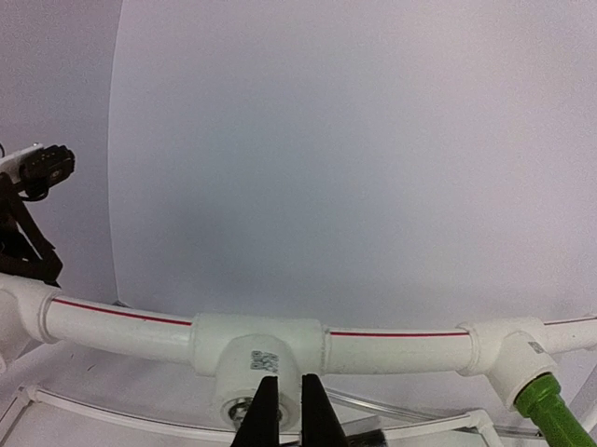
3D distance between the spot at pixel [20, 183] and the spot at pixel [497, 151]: 57cm
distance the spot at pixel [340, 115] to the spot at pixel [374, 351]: 40cm
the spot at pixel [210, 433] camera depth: 44cm
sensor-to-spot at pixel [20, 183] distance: 21cm
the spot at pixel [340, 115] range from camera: 47cm
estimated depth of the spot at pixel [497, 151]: 40cm
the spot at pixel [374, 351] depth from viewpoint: 15cm
